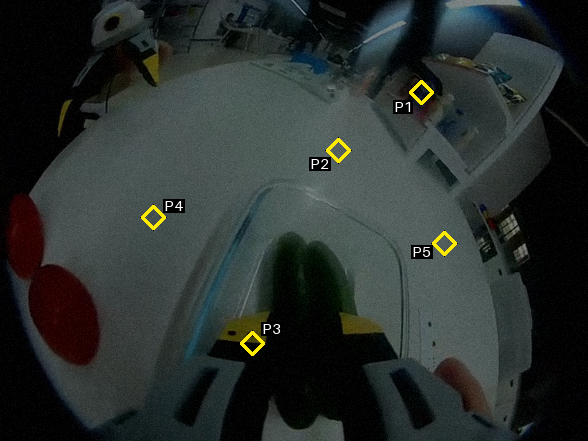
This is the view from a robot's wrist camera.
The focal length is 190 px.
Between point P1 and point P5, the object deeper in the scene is point P1.
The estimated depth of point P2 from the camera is 0.361 m.
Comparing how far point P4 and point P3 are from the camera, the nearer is point P3.
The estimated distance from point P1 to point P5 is 0.796 m.
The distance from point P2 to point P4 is 0.333 m.
